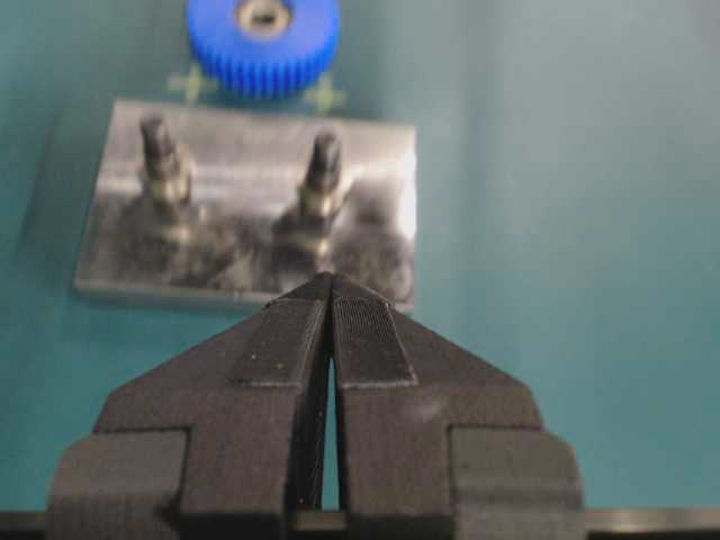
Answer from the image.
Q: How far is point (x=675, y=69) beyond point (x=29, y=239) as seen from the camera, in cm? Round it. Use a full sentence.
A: The distance from the camera to point (x=675, y=69) exceeds that to point (x=29, y=239) by 8 cm.
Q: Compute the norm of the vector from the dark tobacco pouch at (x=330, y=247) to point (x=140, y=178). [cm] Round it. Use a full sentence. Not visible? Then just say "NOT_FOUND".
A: NOT_FOUND
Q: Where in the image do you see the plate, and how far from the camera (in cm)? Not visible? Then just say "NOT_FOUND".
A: (x=251, y=207), 33 cm
